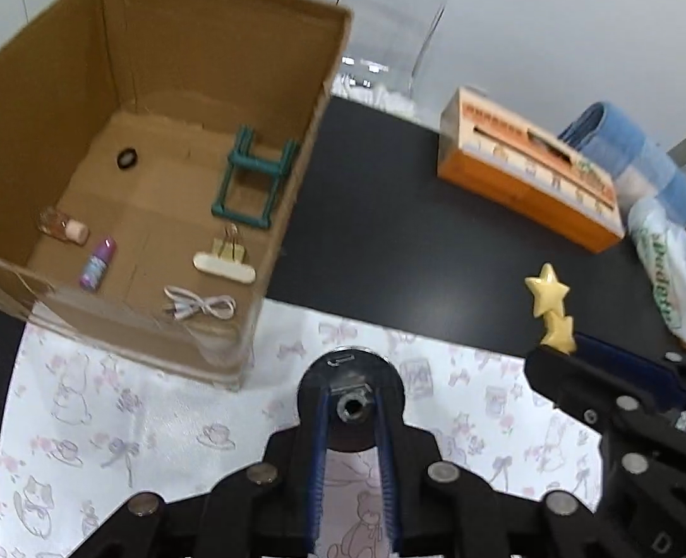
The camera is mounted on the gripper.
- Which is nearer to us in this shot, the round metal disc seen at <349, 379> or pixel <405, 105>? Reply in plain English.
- The round metal disc seen at <349, 379> sits closer.
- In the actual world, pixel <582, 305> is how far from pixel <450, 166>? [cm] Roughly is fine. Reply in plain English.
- It comes to 30 cm.
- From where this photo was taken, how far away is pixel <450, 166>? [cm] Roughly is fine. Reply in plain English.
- Approximately 51 cm.
